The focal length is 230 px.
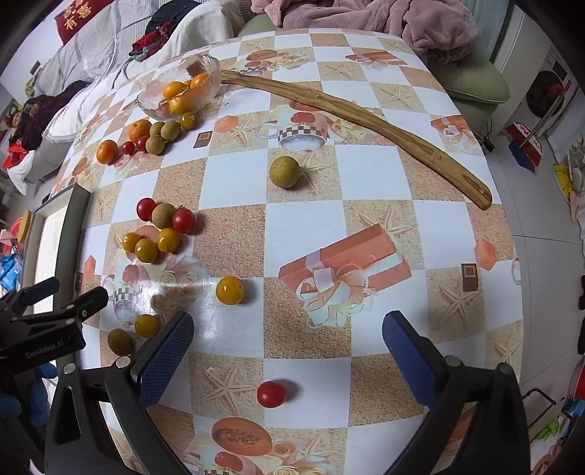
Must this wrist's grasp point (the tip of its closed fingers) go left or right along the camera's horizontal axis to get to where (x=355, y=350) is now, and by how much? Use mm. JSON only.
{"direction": "right", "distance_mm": 50}

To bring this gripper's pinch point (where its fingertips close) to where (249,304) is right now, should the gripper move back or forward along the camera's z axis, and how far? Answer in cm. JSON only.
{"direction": "forward", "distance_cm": 4.0}

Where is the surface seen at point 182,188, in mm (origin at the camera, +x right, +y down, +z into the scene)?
(-108, -63, 209)

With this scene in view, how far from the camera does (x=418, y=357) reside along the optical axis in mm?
67

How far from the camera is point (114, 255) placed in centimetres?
19.9

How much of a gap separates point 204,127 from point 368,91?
0.212 metres

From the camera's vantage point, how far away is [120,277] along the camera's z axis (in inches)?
7.51

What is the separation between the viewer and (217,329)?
0.167m

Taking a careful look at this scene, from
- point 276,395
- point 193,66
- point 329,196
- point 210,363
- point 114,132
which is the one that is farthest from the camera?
point 114,132

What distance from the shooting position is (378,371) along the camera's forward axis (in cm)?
14.3

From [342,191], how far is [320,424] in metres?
0.196

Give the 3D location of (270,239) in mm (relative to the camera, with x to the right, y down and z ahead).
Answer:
(-14, -8, 182)

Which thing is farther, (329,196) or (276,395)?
(329,196)

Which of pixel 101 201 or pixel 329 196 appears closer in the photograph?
pixel 329 196

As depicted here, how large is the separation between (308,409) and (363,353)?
2.42 inches

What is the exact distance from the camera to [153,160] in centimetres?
23.0

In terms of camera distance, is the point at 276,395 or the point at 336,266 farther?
the point at 336,266

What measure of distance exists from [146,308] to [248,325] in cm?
10.4

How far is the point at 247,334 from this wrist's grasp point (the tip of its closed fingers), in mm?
55

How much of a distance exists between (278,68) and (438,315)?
369mm

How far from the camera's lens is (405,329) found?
3.24 inches

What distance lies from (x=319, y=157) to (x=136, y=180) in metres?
0.219

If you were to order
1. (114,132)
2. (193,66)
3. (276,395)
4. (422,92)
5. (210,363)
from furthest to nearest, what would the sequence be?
(114,132), (193,66), (422,92), (210,363), (276,395)

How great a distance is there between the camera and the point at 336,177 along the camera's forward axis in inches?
7.54

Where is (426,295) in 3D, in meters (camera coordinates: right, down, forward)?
(0.112, 0.037, 0.154)

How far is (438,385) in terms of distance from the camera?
0.173 feet

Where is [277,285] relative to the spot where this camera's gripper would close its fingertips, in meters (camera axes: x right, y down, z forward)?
(-0.008, -0.008, 0.042)
